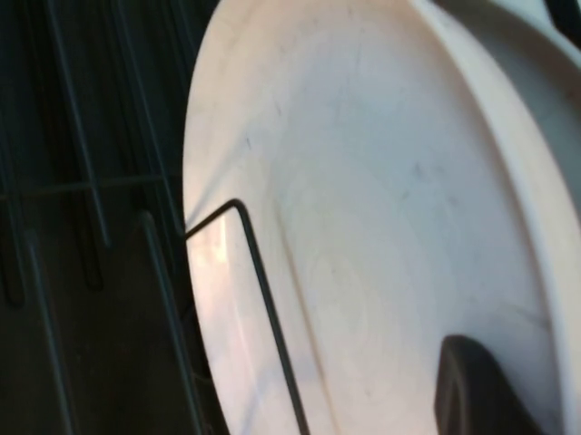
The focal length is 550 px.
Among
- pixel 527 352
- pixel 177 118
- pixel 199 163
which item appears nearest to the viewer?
pixel 527 352

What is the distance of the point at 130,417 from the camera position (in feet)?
0.753

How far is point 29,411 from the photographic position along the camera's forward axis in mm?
216

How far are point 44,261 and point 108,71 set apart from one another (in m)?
0.095

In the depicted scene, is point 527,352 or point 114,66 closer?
point 527,352

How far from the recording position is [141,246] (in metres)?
0.248

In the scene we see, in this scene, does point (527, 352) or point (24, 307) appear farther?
point (24, 307)

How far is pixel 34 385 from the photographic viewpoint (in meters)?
0.219

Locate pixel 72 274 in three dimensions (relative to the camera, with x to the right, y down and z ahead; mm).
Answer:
(-89, 21, 233)

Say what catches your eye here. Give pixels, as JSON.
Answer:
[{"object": "plate", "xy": [363, 227]}]

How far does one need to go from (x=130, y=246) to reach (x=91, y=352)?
4.8 centimetres

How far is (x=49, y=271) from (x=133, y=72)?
10.3cm

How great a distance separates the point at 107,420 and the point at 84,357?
0.027 metres

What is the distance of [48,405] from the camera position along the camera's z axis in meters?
0.220

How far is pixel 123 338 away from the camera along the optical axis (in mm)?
236

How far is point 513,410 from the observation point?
0.084m

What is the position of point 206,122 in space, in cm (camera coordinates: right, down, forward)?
(-2.8, -3.7, 20.2)

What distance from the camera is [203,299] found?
0.788 ft
